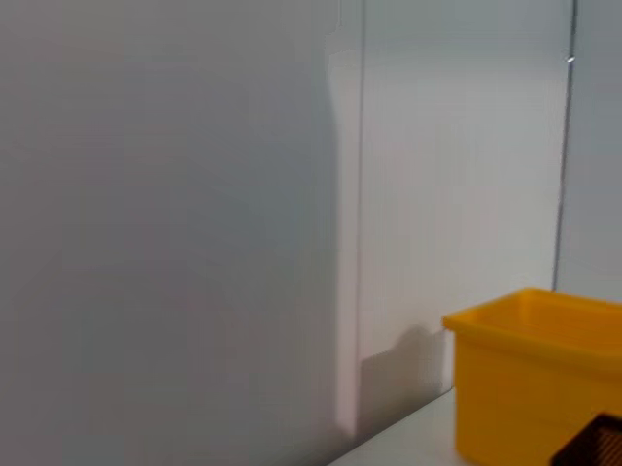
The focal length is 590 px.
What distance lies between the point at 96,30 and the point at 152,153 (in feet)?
0.249

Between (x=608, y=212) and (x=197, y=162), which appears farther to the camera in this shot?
(x=608, y=212)

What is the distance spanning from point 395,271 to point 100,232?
293 millimetres

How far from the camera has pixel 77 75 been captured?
1.091ft

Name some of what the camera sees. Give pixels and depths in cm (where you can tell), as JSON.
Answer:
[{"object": "translucent orange-yellow plastic trash can", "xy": [536, 382], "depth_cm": 42.6}, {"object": "black metal-mesh pen holder", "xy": [595, 445]}]

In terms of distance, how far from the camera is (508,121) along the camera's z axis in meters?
0.668

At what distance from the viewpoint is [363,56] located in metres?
0.492

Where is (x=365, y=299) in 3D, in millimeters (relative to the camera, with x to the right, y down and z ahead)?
(55, 58, 534)

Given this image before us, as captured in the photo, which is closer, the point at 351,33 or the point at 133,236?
the point at 133,236

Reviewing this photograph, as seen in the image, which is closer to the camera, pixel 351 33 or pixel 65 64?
pixel 65 64

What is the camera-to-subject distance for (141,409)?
0.389 meters

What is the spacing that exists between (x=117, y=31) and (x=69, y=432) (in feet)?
0.782

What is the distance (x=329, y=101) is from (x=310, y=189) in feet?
0.237

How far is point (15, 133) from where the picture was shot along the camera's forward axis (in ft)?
1.030

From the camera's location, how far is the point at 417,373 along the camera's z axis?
1.986 feet

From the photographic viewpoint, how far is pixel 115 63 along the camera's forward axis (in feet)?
1.136

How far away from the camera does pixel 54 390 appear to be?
0.347 m

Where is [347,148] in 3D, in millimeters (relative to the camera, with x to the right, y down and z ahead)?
(36, -73, 492)
